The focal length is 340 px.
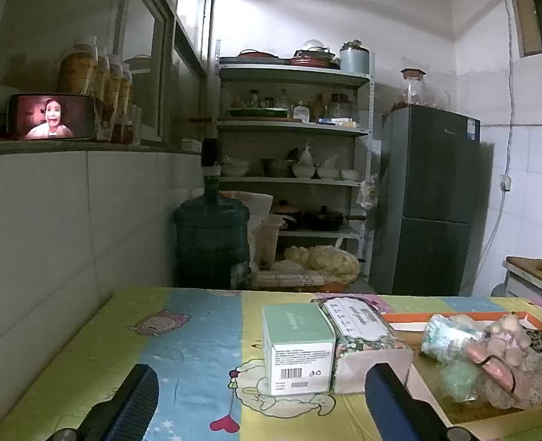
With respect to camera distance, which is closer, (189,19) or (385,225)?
(189,19)

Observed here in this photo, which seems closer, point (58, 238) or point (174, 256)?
point (58, 238)

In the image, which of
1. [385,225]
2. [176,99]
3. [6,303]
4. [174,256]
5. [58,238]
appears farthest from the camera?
[385,225]

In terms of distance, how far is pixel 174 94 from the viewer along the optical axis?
60.96 inches

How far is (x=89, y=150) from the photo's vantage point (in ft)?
1.654

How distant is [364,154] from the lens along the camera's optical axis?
88.68 inches

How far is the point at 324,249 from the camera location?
4.816 ft

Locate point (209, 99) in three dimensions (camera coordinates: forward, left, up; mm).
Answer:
(2208, 414, 849)

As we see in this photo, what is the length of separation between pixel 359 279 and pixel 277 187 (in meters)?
1.045

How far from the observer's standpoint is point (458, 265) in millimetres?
2134

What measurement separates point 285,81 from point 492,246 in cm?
186.7

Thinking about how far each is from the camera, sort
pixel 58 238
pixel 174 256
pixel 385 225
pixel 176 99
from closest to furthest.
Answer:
pixel 58 238 → pixel 174 256 → pixel 176 99 → pixel 385 225

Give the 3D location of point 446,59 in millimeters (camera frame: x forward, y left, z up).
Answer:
(2375, -1484, 1449)

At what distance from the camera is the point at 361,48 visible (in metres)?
1.992

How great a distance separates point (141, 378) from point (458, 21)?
10.736 ft

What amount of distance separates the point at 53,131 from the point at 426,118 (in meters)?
2.020

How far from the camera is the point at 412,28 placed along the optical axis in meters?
2.323

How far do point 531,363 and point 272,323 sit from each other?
1.033ft

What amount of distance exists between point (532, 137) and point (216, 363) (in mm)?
2214

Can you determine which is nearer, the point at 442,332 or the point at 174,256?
the point at 442,332

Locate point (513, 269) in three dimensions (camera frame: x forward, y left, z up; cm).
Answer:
(115.0, -103.8, -16.0)

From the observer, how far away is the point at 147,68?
107.1cm

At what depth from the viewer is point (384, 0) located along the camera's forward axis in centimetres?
227.5
